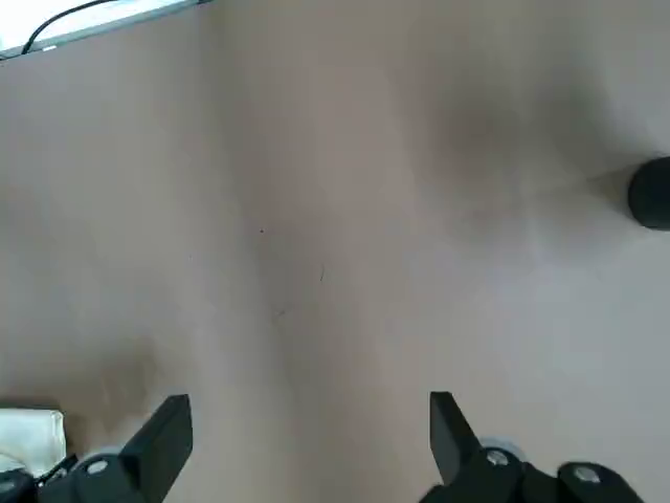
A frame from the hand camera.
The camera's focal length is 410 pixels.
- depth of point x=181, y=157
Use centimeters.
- 53.8 cm
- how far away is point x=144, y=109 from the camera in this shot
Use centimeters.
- 53.4 cm
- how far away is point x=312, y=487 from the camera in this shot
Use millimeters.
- 569 mm
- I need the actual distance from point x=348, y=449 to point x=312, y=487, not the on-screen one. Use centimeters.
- 7.7 cm
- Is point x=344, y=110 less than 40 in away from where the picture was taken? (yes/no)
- yes
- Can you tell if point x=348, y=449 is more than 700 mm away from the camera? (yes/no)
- no
